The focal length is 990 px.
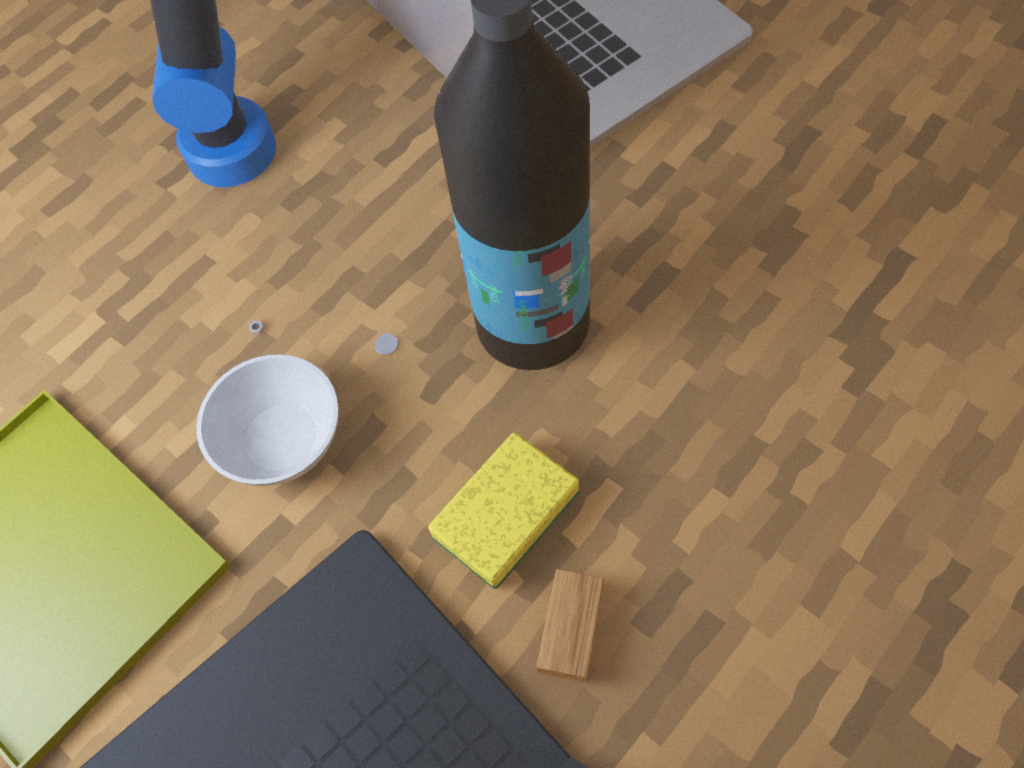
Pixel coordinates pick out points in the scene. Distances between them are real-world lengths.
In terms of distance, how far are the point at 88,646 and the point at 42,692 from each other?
0.04 m

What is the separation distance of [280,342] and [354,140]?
204 mm

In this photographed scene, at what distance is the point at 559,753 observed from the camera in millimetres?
607

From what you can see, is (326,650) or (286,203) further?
(286,203)

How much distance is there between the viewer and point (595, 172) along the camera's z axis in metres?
0.82

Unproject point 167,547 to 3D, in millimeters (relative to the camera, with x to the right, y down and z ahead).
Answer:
(-242, 115, 696)

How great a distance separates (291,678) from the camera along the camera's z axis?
63.9cm

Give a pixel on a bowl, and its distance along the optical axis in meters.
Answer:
[268, 420], 0.735 meters

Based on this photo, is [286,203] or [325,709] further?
[286,203]

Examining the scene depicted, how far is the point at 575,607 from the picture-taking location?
2.106 feet

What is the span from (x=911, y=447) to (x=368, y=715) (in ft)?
1.35

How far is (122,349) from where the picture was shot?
2.549 feet

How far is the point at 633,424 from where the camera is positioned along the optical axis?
717 mm

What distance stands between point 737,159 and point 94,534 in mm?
577

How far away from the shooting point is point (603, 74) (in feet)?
2.81

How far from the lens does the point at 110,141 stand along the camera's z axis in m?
0.88

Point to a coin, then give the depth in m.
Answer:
[386, 344], 0.760 m

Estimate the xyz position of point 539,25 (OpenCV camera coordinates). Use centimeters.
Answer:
(2.5, -32.1, 88.8)

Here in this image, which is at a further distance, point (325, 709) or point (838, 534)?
point (838, 534)
